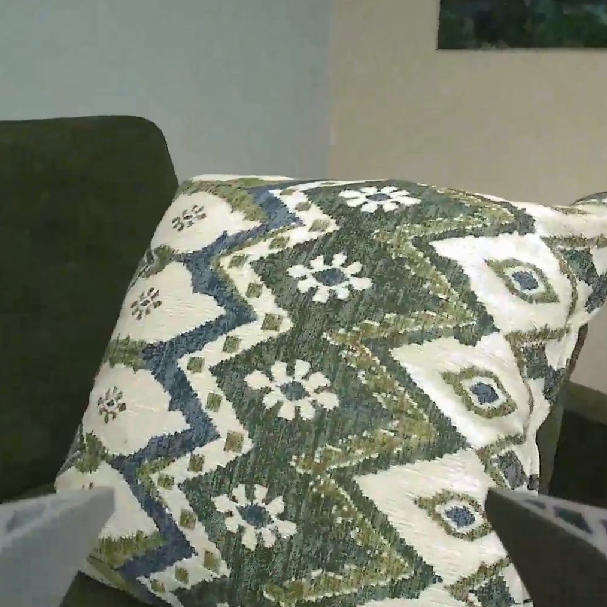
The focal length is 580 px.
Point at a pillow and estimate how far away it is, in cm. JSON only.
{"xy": [339, 358], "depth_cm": 38.1}
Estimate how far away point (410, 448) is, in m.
0.355
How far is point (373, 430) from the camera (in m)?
0.361
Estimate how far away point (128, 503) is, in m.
0.401
